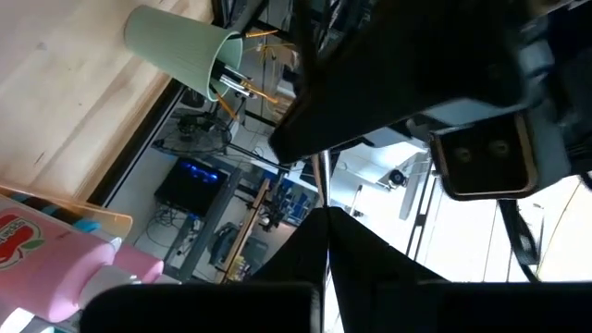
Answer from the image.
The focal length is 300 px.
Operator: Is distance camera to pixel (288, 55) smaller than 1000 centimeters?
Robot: Yes
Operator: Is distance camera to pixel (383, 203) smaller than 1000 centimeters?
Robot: Yes
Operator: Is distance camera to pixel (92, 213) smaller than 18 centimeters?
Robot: No
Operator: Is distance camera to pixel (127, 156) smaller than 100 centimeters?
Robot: Yes
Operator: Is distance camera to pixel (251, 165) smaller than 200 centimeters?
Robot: No
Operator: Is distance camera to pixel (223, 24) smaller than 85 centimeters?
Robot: Yes
